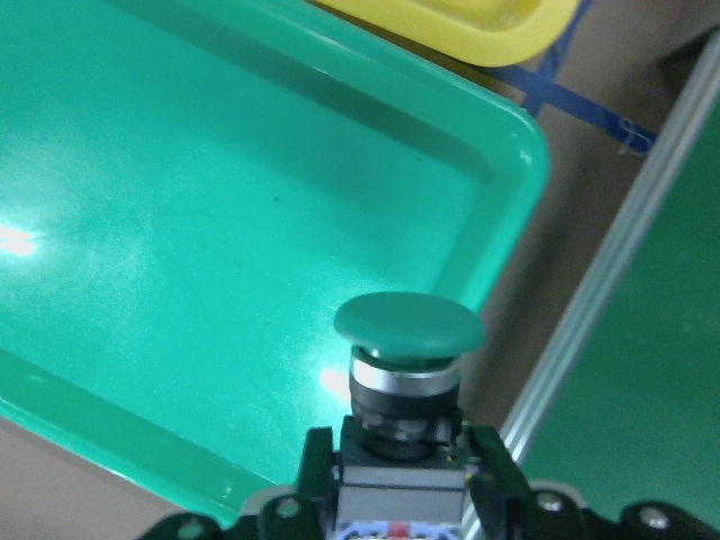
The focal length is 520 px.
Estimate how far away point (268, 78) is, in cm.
26.1
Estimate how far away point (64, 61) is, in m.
0.267
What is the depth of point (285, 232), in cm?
27.1
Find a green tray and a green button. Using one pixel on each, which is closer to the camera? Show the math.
Green tray: at (226, 168), depth: about 26.9 cm
Green button: at (416, 331), depth: about 13.2 cm
Comparison: 13.2 < 26.9
Closer: green button
